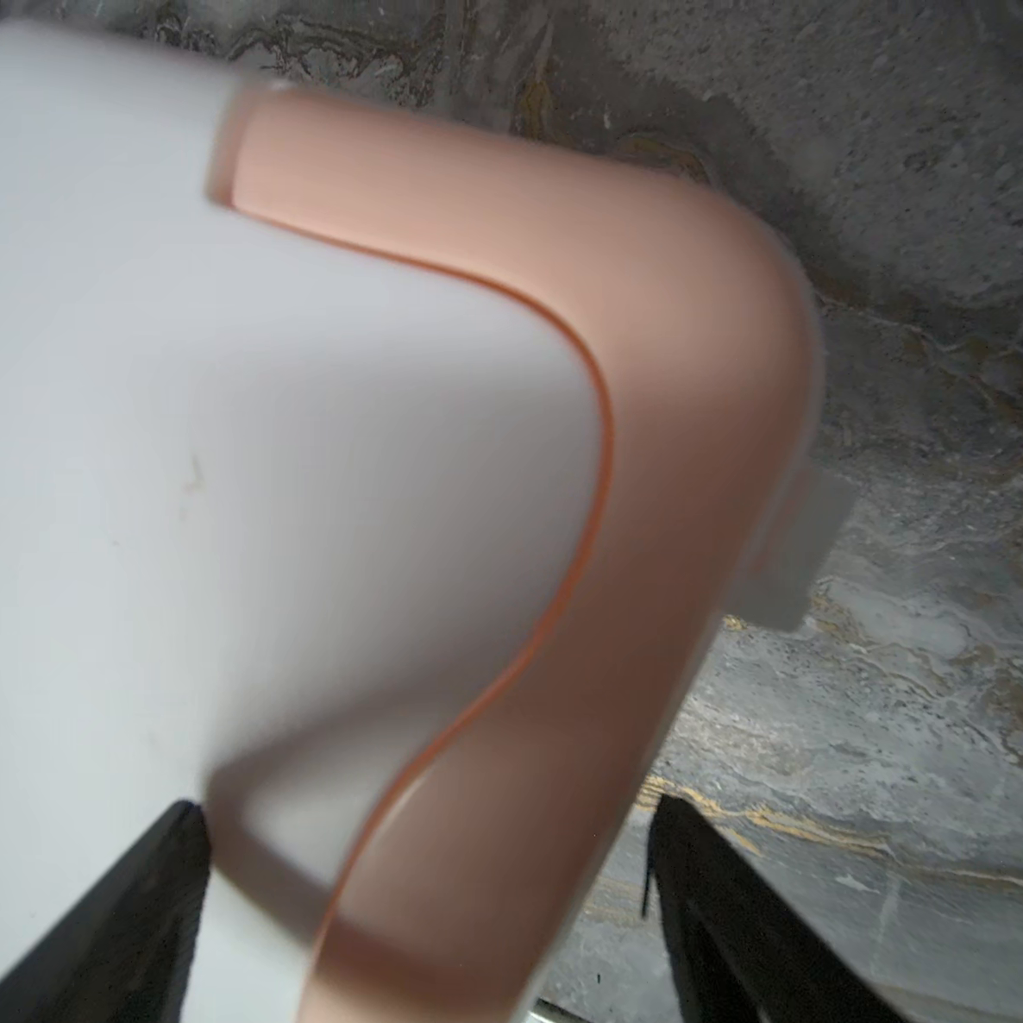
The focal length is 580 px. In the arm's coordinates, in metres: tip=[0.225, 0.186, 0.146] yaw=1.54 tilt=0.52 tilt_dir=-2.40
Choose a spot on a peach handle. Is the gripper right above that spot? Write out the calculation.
Peach handle: at (668, 312)
Where the gripper would land: (576, 612)
Offset right in the image ≈ 0.032 m
Offset up in the image ≈ 0.073 m
Image right, in the arm's axes = (cos(yaw), sin(yaw)) = (cos(1.54), sin(1.54)) = (0.031, 1.000)
Image up, in the arm's axes = (-sin(yaw), cos(yaw)) = (-1.000, 0.031)
Move = offset right × image right + offset up × image up = 0.032 × (0.031, 1.000) + 0.073 × (-1.000, 0.031) = (-0.072, 0.034) m
Goal = tip + move = (0.225, 0.186) + (-0.072, 0.034) = (0.153, 0.220) m
Length of the move = √((-0.072)² + 0.034²) = 0.080 m
Lined up (within 0.02 m)? 0.080 ≥ 0.02, so no
